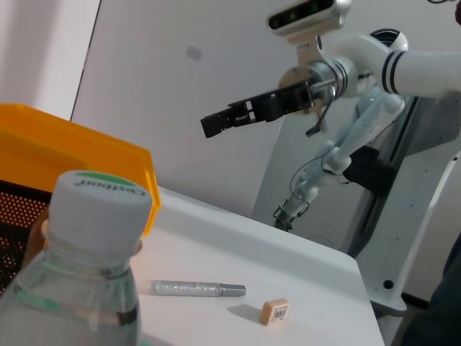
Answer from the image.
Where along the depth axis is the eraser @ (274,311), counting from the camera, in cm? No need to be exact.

45

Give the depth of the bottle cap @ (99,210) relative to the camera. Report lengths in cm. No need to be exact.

13

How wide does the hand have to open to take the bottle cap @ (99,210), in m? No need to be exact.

0.03

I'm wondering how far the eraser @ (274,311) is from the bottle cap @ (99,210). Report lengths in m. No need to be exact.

0.36

